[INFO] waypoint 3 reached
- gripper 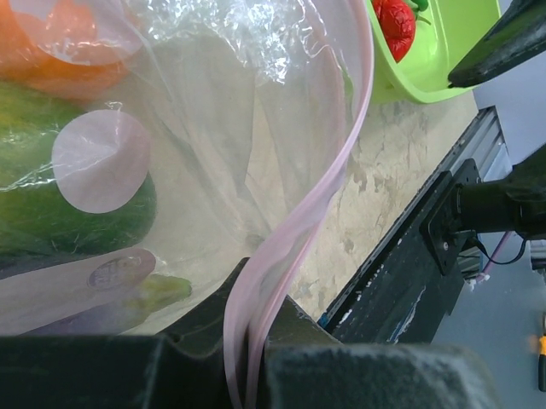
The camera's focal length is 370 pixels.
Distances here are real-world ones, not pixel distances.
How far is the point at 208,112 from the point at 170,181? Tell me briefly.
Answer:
51 millimetres or so.
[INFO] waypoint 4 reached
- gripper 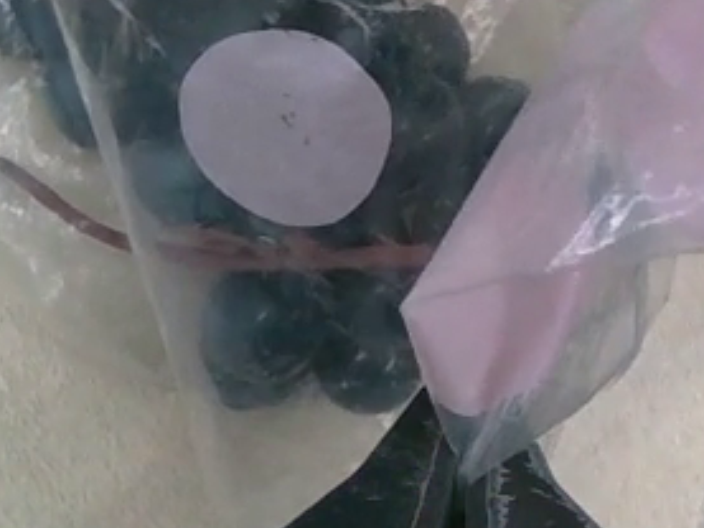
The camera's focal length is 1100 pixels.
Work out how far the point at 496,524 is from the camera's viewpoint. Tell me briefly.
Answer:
Depth: 93 millimetres.
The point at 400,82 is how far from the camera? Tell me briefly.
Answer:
The camera is 165 millimetres from the point at 400,82.
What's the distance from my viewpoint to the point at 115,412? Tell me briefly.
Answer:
I'd estimate 189 millimetres.
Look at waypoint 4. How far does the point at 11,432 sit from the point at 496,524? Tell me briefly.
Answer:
roughly 112 millimetres
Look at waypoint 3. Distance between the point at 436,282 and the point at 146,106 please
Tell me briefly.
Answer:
Around 351 millimetres.
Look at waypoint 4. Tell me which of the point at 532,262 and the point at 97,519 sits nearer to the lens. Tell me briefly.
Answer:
The point at 532,262, by the look of it.
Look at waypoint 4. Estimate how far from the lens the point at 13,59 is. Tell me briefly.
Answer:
176 millimetres from the camera.
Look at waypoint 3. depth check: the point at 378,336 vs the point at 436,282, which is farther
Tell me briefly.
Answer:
That's the point at 436,282.
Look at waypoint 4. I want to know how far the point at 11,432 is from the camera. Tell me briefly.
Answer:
185 millimetres, roughly.
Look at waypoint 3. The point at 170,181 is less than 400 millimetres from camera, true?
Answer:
yes
